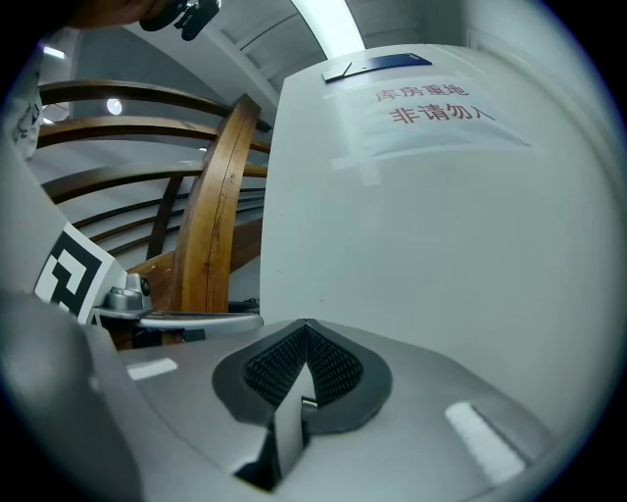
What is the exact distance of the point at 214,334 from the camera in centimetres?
8.6

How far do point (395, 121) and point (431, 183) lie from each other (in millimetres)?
119

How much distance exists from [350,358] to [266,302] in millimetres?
140

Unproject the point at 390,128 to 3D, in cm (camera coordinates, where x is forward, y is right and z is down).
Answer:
(15.9, 10.7, -16.8)

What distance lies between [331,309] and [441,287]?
108 mm

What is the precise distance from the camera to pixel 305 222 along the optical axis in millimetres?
181

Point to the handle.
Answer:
(197, 319)

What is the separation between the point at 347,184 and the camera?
0.168m

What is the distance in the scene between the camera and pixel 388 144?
156 millimetres

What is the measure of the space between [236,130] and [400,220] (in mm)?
791

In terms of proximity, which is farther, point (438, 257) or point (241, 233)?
point (241, 233)

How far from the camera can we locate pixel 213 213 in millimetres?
430

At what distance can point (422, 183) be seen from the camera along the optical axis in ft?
0.432

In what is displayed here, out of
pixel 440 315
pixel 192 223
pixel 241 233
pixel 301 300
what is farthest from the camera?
pixel 241 233

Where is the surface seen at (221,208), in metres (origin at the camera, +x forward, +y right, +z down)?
(0.461, -0.320, -0.144)

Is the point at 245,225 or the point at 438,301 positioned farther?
the point at 245,225

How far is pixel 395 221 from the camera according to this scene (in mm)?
138

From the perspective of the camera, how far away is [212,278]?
39.8 cm
